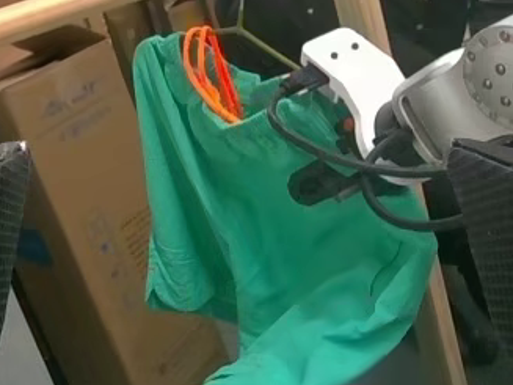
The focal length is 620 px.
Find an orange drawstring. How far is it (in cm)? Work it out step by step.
Position in the image: (220, 96)
Endpoints: (190, 28), (228, 122)
Size in the image = sqrt((228 - 190)^2 + (122 - 28)^2) = 101 px
True size: about 8.2 cm
Distance = focal length * true size / size in the image = 620 * 8.2 / 101 = 50.3 cm
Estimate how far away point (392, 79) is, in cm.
37.3
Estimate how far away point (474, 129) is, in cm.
31.6
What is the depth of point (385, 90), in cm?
36.7
